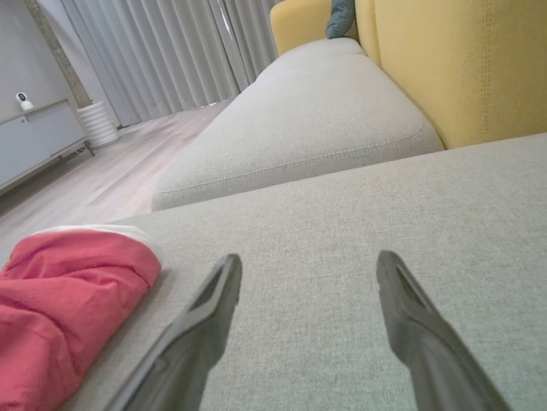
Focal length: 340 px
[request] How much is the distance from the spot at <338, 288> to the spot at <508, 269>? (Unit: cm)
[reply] Straight line: 10.0 centimeters.
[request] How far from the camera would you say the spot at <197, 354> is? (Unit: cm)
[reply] Close to 7.4 centimeters.
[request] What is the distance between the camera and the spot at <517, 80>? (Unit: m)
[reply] Approximately 0.422 meters.
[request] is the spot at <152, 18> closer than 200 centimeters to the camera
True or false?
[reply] false
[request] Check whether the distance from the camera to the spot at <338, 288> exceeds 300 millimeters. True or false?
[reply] false
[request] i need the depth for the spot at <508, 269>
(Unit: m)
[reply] The camera is 0.181 meters from the spot at <508, 269>.
